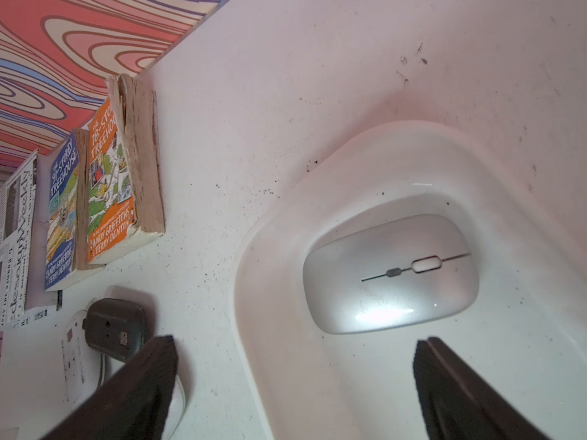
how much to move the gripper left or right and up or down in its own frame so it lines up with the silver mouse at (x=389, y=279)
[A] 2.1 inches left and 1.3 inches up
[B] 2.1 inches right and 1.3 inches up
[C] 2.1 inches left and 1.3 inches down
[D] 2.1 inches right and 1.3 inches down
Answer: D
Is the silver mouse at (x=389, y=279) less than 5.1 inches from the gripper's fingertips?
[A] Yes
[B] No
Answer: A
